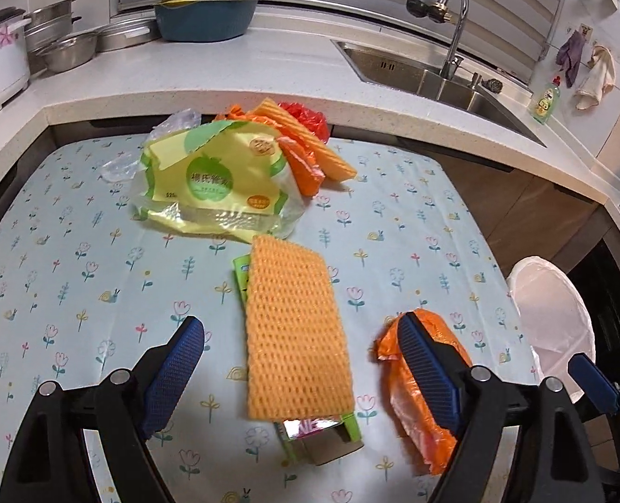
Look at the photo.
1. Hey, which is nearer the camera, the point at (x=481, y=333) or the small green carton near (x=322, y=441)?
the small green carton near (x=322, y=441)
2. In terms of depth, which comes first from the camera: the blue basin near (x=205, y=16) or the yellow-green wrapper near (x=210, y=178)?
the yellow-green wrapper
3. Which is farther from the spot the photo was taken from, the point at (x=349, y=385) or the point at (x=505, y=348)?
the point at (x=505, y=348)
4. Farther one, the point at (x=365, y=285) or the point at (x=393, y=418)?
the point at (x=365, y=285)
5. Given the point at (x=412, y=234) and the point at (x=305, y=144), return the one closer to the camera.
the point at (x=305, y=144)
6. depth from camera for the flowered tablecloth near (x=65, y=234)
(Unit: cm) Round it.
23 centimetres
7. How far is the blue basin near (x=205, y=16) from the flowered tablecloth near (x=65, y=234)? (Unit: cm) Round it.
54 centimetres
